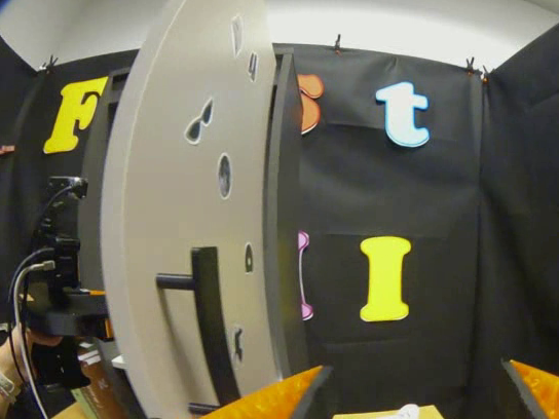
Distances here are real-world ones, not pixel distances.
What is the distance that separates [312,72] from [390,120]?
316 mm

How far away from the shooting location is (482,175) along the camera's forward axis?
932mm

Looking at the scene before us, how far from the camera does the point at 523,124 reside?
2.423ft

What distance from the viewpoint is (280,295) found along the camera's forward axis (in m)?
0.480

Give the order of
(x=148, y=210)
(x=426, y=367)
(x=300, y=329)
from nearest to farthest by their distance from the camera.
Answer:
(x=148, y=210), (x=300, y=329), (x=426, y=367)

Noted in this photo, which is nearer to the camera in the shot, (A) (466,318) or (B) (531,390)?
(B) (531,390)

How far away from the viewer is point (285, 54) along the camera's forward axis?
51.1cm

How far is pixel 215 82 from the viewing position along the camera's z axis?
0.855ft

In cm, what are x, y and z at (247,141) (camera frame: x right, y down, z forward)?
(-4.3, -9.0, 38.7)

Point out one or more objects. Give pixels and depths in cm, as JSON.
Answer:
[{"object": "open door", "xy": [183, 182], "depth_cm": 22.0}]

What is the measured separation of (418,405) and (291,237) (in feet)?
2.770

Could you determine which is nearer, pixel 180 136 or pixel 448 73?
pixel 180 136

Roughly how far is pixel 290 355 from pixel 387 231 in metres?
0.567

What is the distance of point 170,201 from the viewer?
20.1 cm

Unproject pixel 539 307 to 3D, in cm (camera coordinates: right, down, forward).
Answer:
(65.9, 30.5, 61.7)

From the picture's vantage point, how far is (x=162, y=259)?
0.187 m

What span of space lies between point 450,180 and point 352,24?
769mm

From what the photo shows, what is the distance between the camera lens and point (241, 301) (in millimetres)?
347
